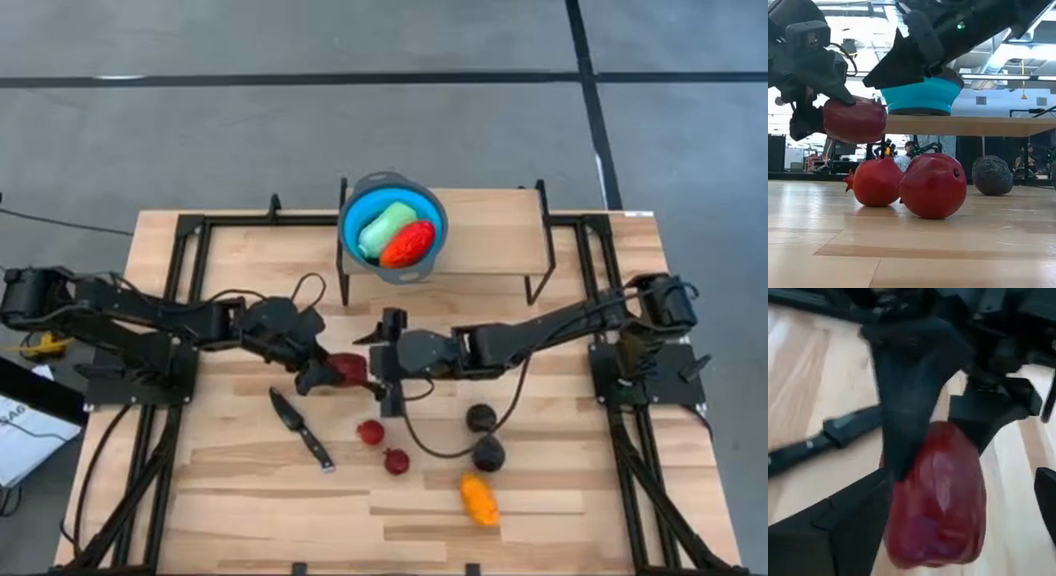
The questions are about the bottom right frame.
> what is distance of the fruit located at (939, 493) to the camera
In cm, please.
Approximately 11.7 cm.
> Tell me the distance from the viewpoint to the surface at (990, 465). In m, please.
Approximately 0.296 m.
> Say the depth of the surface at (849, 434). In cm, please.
Approximately 27.1 cm.
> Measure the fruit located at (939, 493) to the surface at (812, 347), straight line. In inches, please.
Approximately 12.6 in.
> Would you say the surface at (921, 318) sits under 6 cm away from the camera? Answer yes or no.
No.
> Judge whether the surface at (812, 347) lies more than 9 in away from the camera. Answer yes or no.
Yes.
